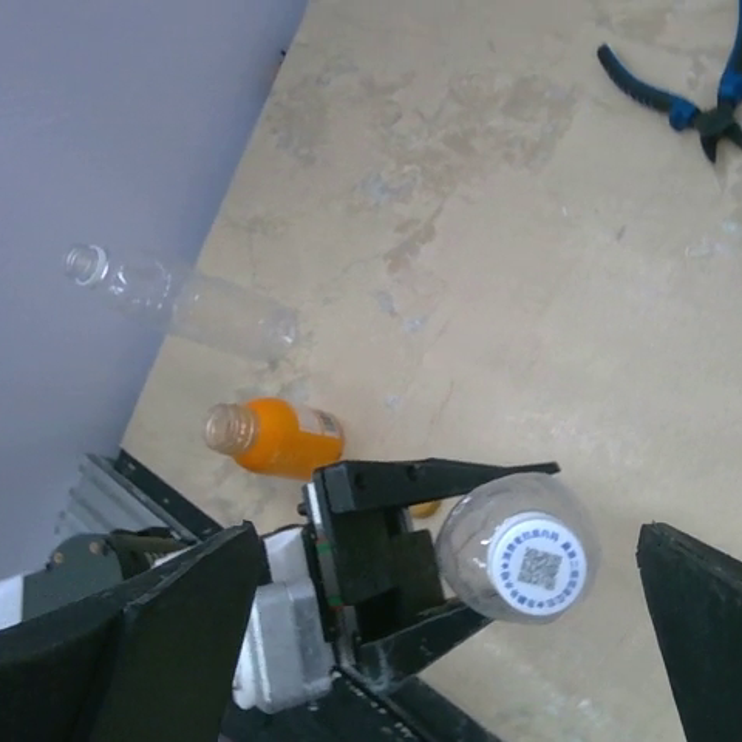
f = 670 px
- If this shot were printed on clear film and looked at from the back, would the bottle seen at (170, 297) appear on the left or right of the printed code seen at (540, 565)?
= right
- Using a depth slice that isolates whichever of the bottle seen at (170, 297) and the printed code seen at (540, 565) is nearer, would the slice exclude the printed code seen at (540, 565)?
= no
- If you ran a tape measure from the lens to each object, which of the printed code seen at (540, 565) or the bottle seen at (170, 297) would give the smaller reading?
= the printed code
- A puck slides from the printed code seen at (540, 565) horizontally toward the right border of the image. Will it go over the image's central vertical line?
= no
- In a 1x2 grid whose cells are indexed by decreasing x, which cell contains the bottle seen at (170, 297), column 1 or column 0?
= column 1
